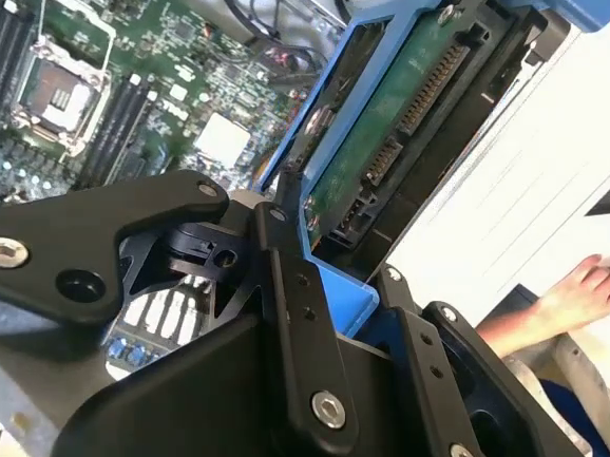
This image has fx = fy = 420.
From where this photo was taken, how far away is the point at (249, 52)?
a: 906 millimetres
b: 414 millimetres
c: 189 millimetres
b
Estimate depth: the point at (341, 153).
a: 527 millimetres
b: 146 millimetres
c: 77 millimetres
d: 278 millimetres
b
I want to know how far the point at (174, 125) is from the camera.
a: 245 millimetres
b: 439 millimetres
c: 786 millimetres
b
Is the point at (283, 385) farther from the camera than the point at (509, 241), or is it the other way around?
a: the point at (283, 385)
b: the point at (509, 241)
b
Report the depth difference of the point at (386, 187) with respect to the point at (290, 269).
a: 16 millimetres
b: 29 millimetres
b
